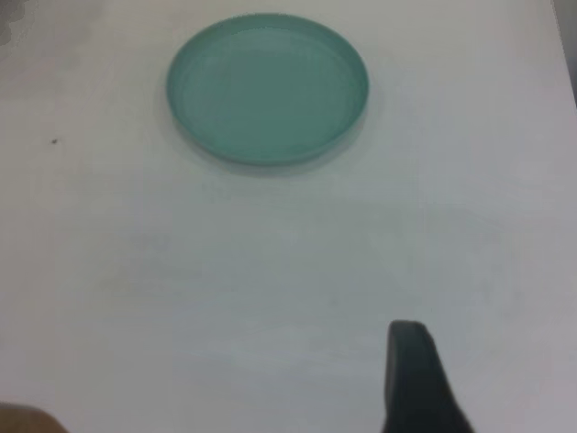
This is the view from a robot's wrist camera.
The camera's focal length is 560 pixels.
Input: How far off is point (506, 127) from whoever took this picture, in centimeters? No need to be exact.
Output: About 55cm from the camera.
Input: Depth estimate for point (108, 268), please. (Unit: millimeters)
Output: Maybe 473mm.
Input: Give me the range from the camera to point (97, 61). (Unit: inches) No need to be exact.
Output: I'd say 23in.
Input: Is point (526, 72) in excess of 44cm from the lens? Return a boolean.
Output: True
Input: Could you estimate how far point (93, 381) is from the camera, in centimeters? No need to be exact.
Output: That's 43cm.
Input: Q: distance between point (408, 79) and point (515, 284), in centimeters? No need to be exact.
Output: Looks like 24cm.
